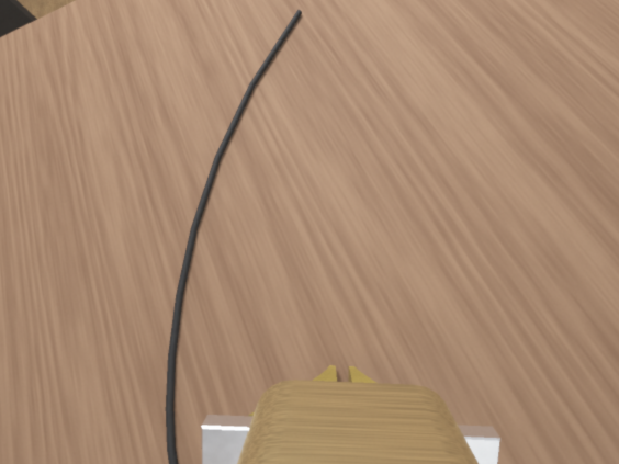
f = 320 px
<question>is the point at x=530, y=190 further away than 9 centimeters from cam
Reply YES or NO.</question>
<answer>YES</answer>
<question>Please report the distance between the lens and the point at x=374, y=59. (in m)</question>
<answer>0.211</answer>
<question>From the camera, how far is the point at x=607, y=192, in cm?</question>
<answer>15.6</answer>
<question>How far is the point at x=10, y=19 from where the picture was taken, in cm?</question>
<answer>107.4</answer>
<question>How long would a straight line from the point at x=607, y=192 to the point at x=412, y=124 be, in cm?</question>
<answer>10.6</answer>
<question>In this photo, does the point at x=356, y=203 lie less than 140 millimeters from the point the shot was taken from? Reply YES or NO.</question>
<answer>NO</answer>
